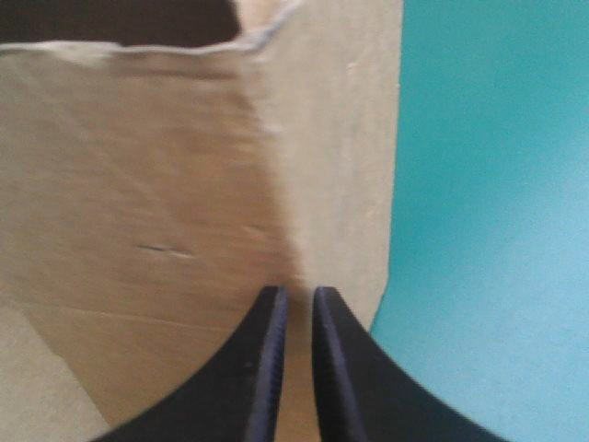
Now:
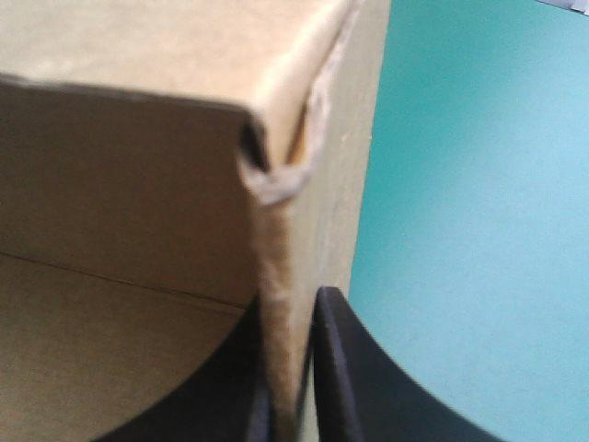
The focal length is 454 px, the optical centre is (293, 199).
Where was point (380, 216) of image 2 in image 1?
[434, 182]
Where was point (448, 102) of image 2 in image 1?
[519, 79]
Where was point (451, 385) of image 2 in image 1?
[482, 335]
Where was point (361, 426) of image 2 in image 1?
on the gripper
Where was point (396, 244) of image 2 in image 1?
[446, 208]
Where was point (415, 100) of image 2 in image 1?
[485, 77]
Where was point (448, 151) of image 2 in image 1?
[512, 125]
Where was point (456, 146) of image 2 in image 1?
[521, 121]
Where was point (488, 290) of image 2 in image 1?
[533, 255]
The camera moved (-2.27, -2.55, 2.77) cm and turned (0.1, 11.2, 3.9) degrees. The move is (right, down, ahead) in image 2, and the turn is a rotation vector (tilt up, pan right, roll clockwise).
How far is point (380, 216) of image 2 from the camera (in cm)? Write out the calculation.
Same point in image 1: (434, 182)
Lens distortion: small
Without the rotation = (434, 182) rotated by (-0.1, -11.2, -3.9) degrees = (340, 177)
Disparity in x = 340 - 380 = -40 px
Pixels from centre = 340 - 293 = 47 px
Depth = (focal length · move right - pixels from centre · move ahead) / disparity = (454 · (-2.27) - 47 · 2.77) / (-40) = (-1030.58 - 130.19) / (-40) = -1160.77 / (-40) = 29.0 cm
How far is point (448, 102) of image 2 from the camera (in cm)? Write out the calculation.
Same point in image 1: (519, 79)
Lens distortion: small
Without the rotation = (519, 79) rotated by (-0.1, -11.2, -3.9) degrees = (409, 77)
Disparity in x = 409 - 448 = -39 px
Pixels from centre = 409 - 293 = 116 px
Depth = (focal length · move right - pixels from centre · move ahead) / disparity = (454 · (-2.27) - 116 · 2.77) / (-39) = (-1030.58 - 321.32) / (-39) = -1351.9 / (-39) = 34.7 cm
